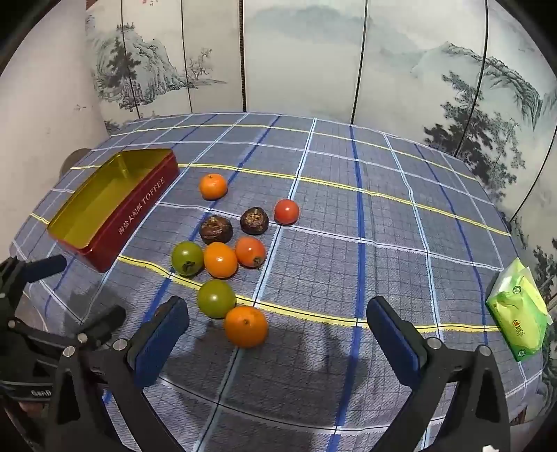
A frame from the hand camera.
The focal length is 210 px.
estimated 3D distance, the spot at (195,405) to the spot at (317,247) (millimeters) ... 218
estimated 3D distance, the spot at (175,71) to the spot at (437,310) (millimeters) ... 1538
estimated 3D distance, the spot at (316,80) to the spot at (153,165) (millimeters) ... 744
depth of the spot at (195,405) (millimeters) ... 135
the spot at (153,165) observed depth (millimeters) ... 357
